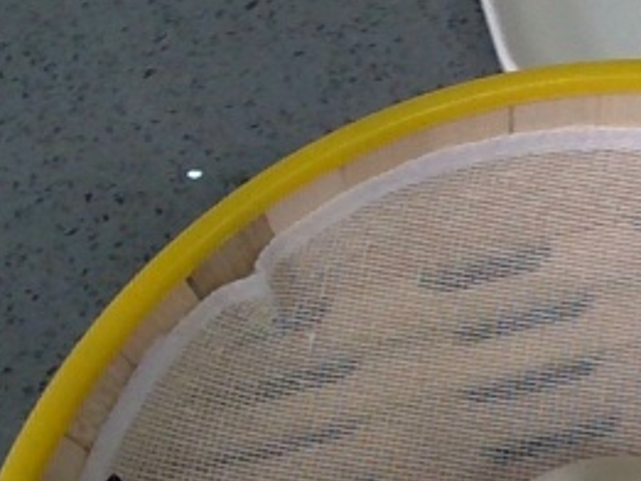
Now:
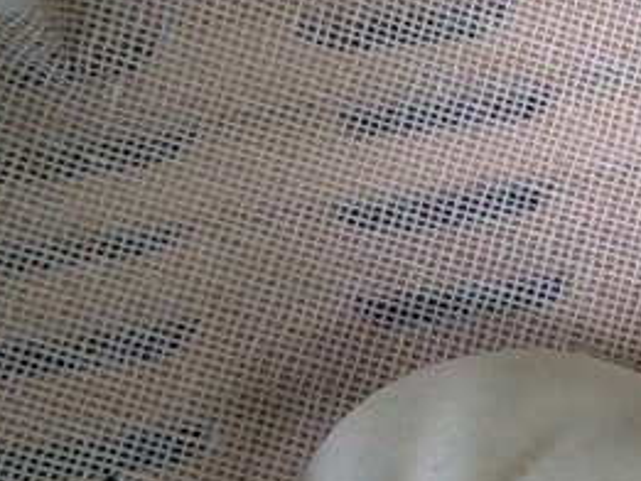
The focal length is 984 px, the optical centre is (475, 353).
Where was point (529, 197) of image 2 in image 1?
[584, 367]
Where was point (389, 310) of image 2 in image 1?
[504, 452]
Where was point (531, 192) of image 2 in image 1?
[586, 363]
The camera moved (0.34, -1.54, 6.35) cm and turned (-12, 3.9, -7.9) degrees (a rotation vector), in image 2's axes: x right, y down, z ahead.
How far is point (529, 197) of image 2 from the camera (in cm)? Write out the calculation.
Match in image 1: (584, 367)
Lens distortion: small
With the camera's turn undone = (584, 367) rotated by (12, -3.9, 7.9) degrees = (529, 170)
Disparity in y = 170 - 197 = -27 px
Pixels from centre = 170 - 353 = -183 px
Depth = (focal length × move down - pixels from centre × move ahead) / disparity = (984 × (-1.54) - (-183) × 6.35) / (-27) = (-1515.36 - (-1162.05)) / (-27) = -353.31 / (-27) = 13.1 cm
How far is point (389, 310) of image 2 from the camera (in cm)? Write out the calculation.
Match in image 1: (504, 452)
Lens distortion: small
With the camera's turn undone = (504, 452) rotated by (12, -3.9, 7.9) degrees = (437, 244)
Disparity in y = 244 - 310 = -66 px
Pixels from centre = 244 - 353 = -109 px
Depth = (focal length × move down - pixels from centre × move ahead) / disparity = (984 × (-1.54) - (-109) × 6.35) / (-66) = (-1515.36 - (-692.15)) / (-66) = -823.21 / (-66) = 12.5 cm
